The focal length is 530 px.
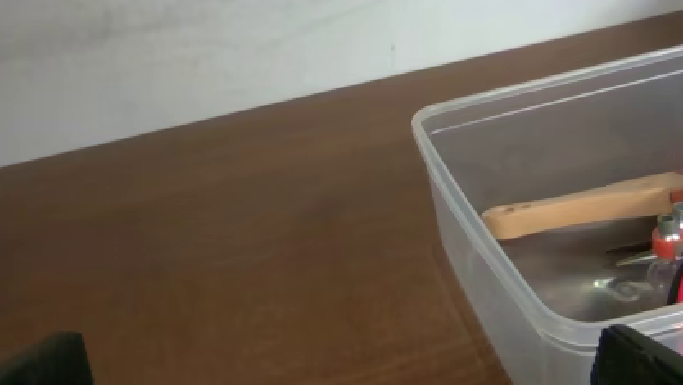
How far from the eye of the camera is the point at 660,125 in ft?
1.157

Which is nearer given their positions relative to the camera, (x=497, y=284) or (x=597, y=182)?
(x=497, y=284)

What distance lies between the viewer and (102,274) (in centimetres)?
41.2

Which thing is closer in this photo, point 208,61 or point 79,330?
point 79,330

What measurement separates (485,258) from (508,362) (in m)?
0.077

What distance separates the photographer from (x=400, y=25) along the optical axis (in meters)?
0.595

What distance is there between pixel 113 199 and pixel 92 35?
0.183m

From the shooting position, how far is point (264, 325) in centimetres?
34.0

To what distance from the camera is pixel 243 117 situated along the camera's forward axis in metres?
0.606

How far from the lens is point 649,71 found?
0.329 m

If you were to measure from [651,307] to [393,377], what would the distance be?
0.487 feet

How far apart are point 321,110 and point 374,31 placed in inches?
4.33

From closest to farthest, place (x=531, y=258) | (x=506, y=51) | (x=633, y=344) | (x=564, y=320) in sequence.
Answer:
(x=633, y=344) < (x=564, y=320) < (x=531, y=258) < (x=506, y=51)

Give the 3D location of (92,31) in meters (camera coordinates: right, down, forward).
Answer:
(-0.260, -0.168, 0.548)

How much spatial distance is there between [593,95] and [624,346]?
0.284 metres

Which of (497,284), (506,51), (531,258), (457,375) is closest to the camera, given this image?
(497,284)

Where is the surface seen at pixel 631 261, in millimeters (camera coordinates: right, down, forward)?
(177, 42, 323)

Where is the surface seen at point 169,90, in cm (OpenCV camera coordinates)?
(-19.3, -11.5, 59.5)

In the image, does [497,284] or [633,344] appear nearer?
[633,344]

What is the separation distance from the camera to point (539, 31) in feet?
2.051

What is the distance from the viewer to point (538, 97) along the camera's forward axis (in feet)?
1.070

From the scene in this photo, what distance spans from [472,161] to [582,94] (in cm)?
8.0

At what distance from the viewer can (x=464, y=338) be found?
0.995ft
